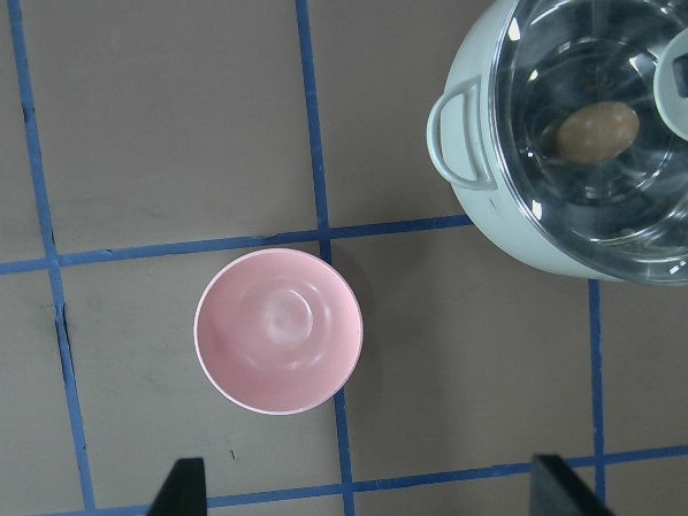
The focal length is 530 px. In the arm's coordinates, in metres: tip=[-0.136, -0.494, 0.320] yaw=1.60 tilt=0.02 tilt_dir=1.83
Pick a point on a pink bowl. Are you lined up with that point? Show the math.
Pink bowl: pixel (277, 318)
Spot straight below the gripper: (331, 310)
Error right in the picture ≈ -0.047 m
Error up in the picture ≈ -0.009 m
Picture right, in the arm's axes = (cos(yaw), sin(yaw)) = (cos(1.60), sin(1.60)) = (-0.029, 1.000)
Picture up, in the arm's axes = (-sin(yaw), cos(yaw)) = (-1.000, -0.029)
Move = error right · picture right + error up · picture up = -0.047 · (-0.029, 1.000) + (-0.009) · (-1.000, -0.029) = (0.010, -0.047) m
New position = tip + move = (-0.136, -0.494) + (0.010, -0.047) = (-0.126, -0.541) m
Length of the move = √(0.010² + (-0.047)²) = 0.048 m
Lined up (within 0.02 m)? 0.048 ≥ 0.02, so no
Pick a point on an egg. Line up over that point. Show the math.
Egg: pixel (602, 129)
Spot straight below the gripper: (331, 310)
Error right in the picture ≈ 0.199 m
Error up in the picture ≈ 0.140 m
Picture right, in the arm's axes = (cos(yaw), sin(yaw)) = (cos(1.60), sin(1.60)) = (-0.029, 1.000)
Picture up, in the arm's axes = (-sin(yaw), cos(yaw)) = (-1.000, -0.029)
Move = error right · picture right + error up · picture up = 0.199 · (-0.029, 1.000) + 0.140 · (-1.000, -0.029) = (-0.146, 0.195) m
New position = tip + move = (-0.136, -0.494) + (-0.146, 0.195) = (-0.282, -0.299) m
Length of the move = √((-0.146)² + 0.195²) = 0.244 m
Lined up already (within 0.02 m)? 0.244 ≥ 0.02, so no
